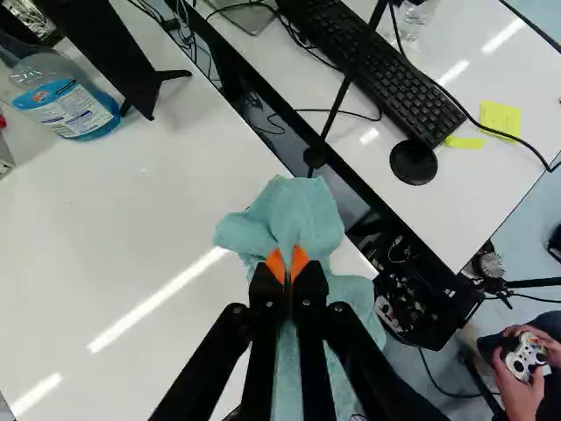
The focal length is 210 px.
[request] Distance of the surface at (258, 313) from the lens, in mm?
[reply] 121
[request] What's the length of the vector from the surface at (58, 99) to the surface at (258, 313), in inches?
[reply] 16.9
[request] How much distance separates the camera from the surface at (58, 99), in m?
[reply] 0.294
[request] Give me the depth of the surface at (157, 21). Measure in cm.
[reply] 43.6
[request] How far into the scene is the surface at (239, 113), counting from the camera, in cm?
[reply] 41.2
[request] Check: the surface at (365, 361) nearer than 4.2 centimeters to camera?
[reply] nope
